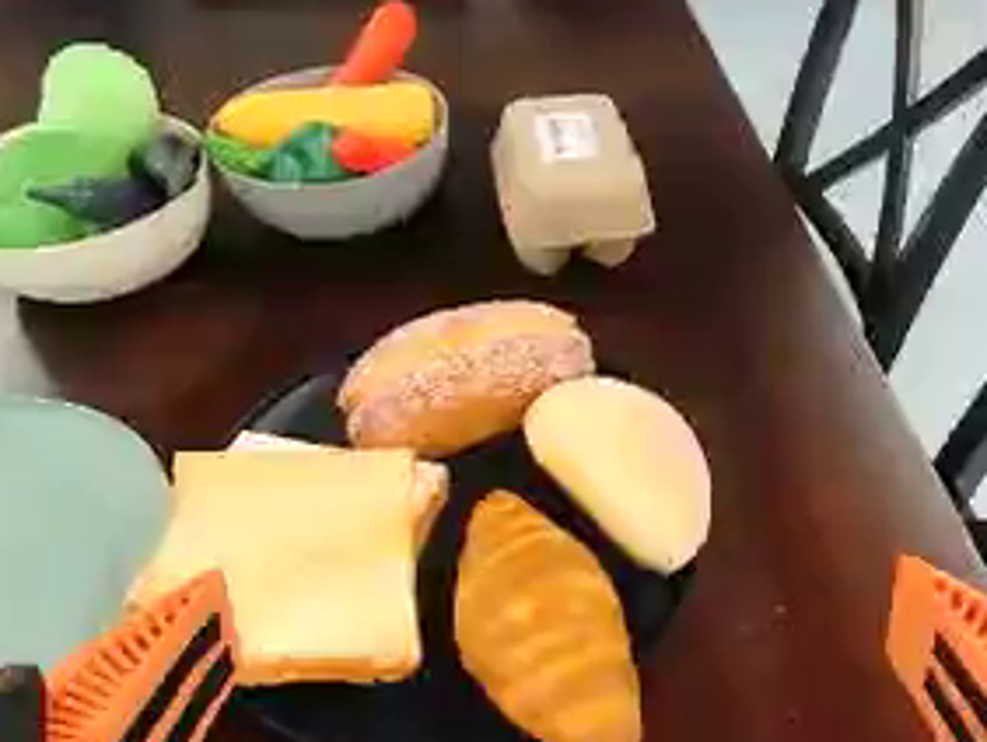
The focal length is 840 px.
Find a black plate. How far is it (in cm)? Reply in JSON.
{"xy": [376, 722], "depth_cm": 34.8}
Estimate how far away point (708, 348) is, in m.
0.51
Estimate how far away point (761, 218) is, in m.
0.61
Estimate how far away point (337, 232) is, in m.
0.57
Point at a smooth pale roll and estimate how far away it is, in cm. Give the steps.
Position in the image: (621, 467)
Edge pixels: (557, 385), (704, 540)
Apparent size = sqrt((704 - 557)**2 + (540 - 385)**2) = 214 px
True size ~ 10.4 cm
Depth = focal length * true size / apparent size = 840 * 10.4 / 214 = 40.8 cm
